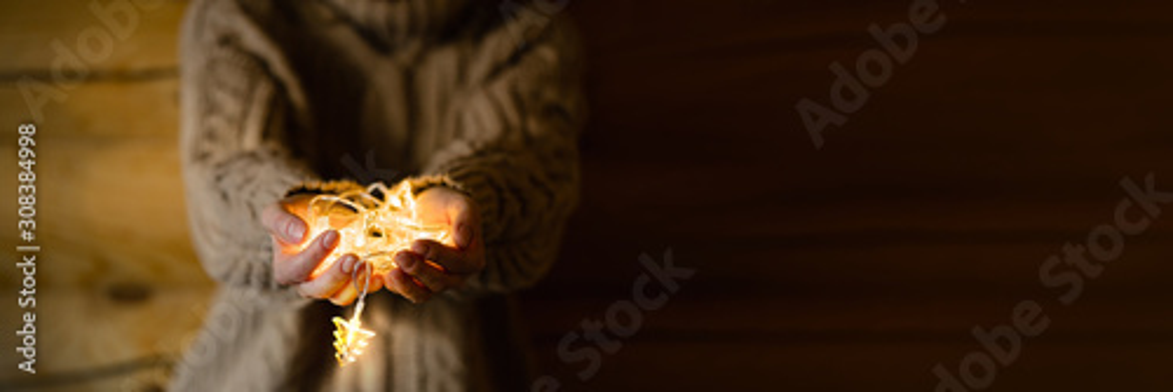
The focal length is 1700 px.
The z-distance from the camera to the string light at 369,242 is 1.82 metres.
